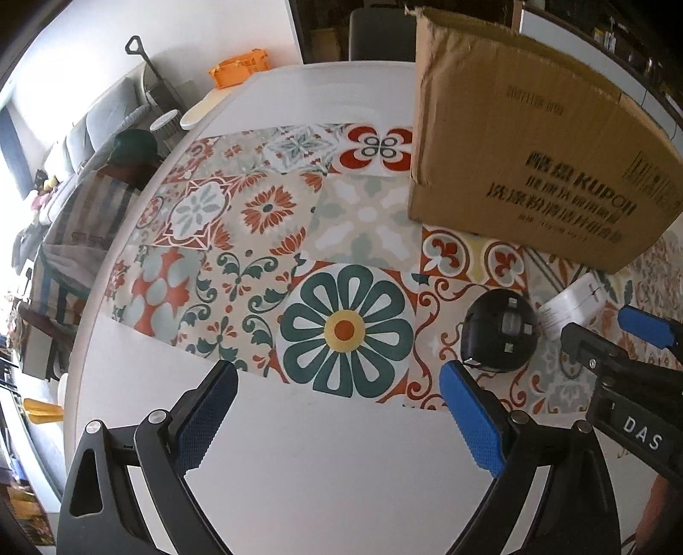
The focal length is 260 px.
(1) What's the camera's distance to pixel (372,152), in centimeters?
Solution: Roughly 24.5 centimeters
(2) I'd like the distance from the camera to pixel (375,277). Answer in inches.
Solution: Roughly 7.3 inches
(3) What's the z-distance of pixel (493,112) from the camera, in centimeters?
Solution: Roughly 9.2 centimeters
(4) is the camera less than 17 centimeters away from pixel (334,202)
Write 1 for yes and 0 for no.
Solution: 0
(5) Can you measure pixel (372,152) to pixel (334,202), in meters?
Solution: Roughly 0.081 meters
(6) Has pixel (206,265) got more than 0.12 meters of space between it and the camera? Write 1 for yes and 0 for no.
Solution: 1
